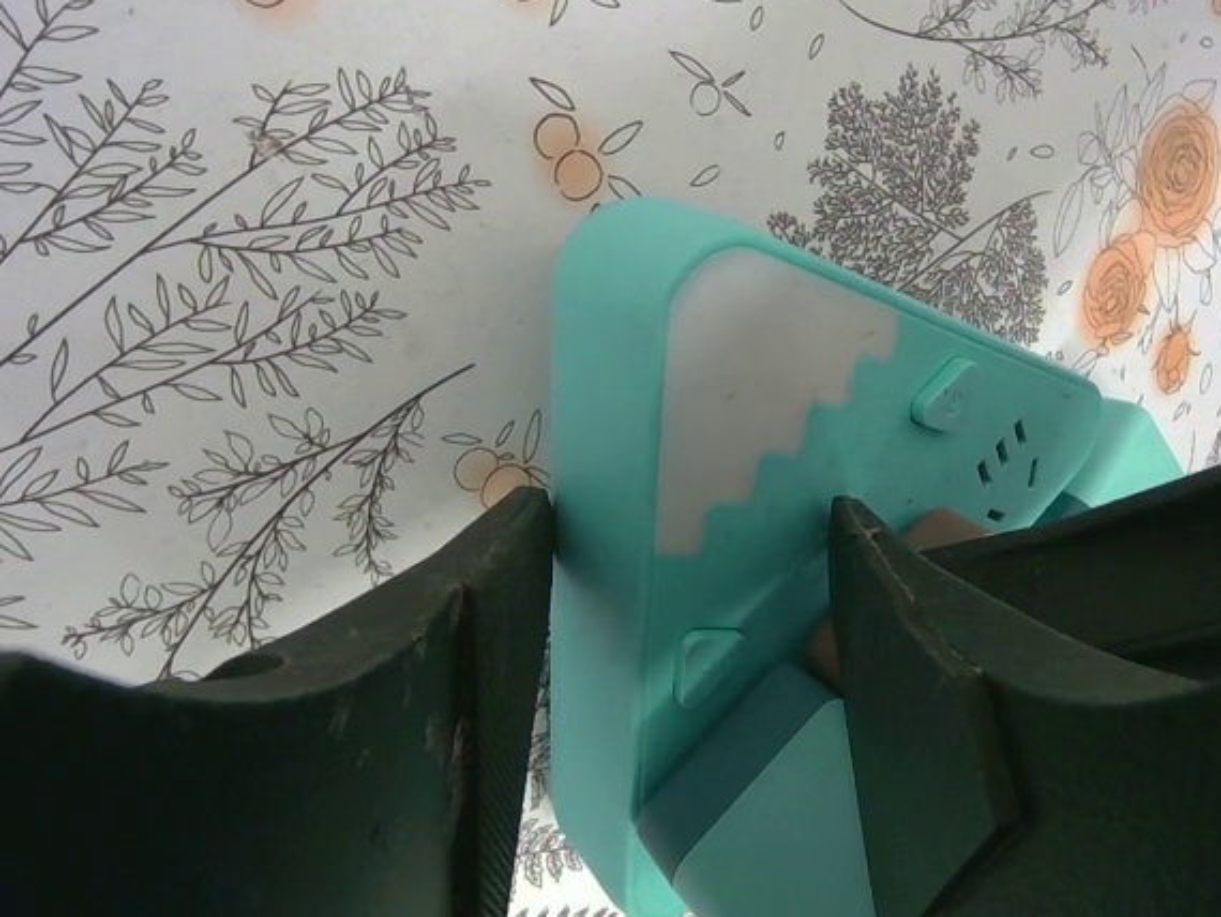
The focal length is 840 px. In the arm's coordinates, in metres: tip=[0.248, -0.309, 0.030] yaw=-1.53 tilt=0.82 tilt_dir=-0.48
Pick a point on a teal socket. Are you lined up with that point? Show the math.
Teal socket: pixel (729, 425)
Spot straight below the gripper: (684, 510)
Offset right in the image ≈ -0.002 m
Offset up in the image ≈ 0.019 m
Image right, in the arm's axes = (cos(yaw), sin(yaw)) = (cos(-1.53), sin(-1.53)) = (0.041, -0.999)
Image up, in the arm's axes = (-sin(yaw), cos(yaw)) = (0.999, 0.041)
Move = offset right × image right + offset up × image up = -0.002 × (0.041, -0.999) + 0.019 × (0.999, 0.041) = (0.019, 0.003) m
New position = tip + move = (0.248, -0.309) + (0.019, 0.003) = (0.267, -0.306) m
Length of the move = √(0.019² + 0.003²) = 0.019 m
Lined up (within 0.02 m)? 0.019 < 0.02, so yes
